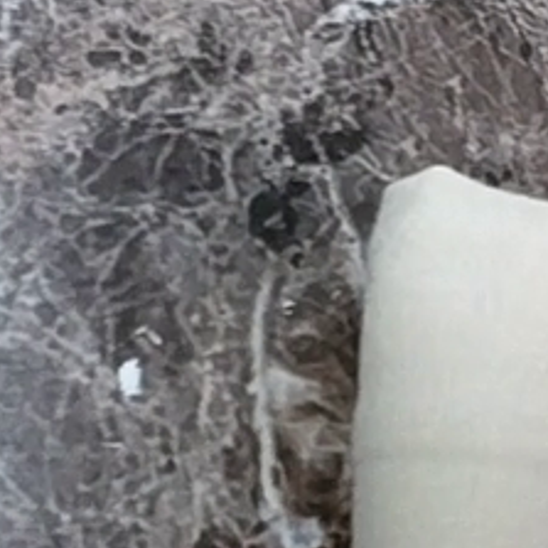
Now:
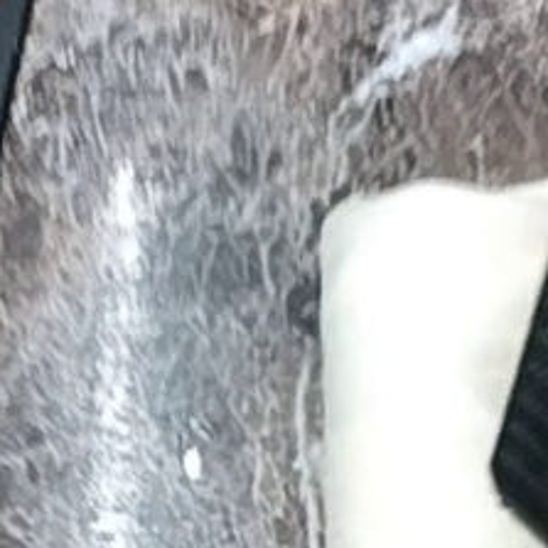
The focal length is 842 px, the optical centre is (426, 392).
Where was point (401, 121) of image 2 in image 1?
[381, 46]
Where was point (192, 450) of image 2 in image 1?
[131, 362]
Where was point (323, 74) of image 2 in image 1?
out of view
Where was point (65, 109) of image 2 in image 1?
out of view
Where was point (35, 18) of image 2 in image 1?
out of view
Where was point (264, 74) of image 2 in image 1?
out of view
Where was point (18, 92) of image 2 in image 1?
out of view
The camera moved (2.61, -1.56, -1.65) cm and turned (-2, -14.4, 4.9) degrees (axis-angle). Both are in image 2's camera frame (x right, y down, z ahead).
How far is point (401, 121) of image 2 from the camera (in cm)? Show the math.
Same point in image 1: (381, 46)
Lens distortion: too large to triangulate
Depth: about 15.3 cm
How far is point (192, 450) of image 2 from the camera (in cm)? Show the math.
Same point in image 1: (131, 362)
Lens distortion: too large to triangulate
Depth: about 13.5 cm
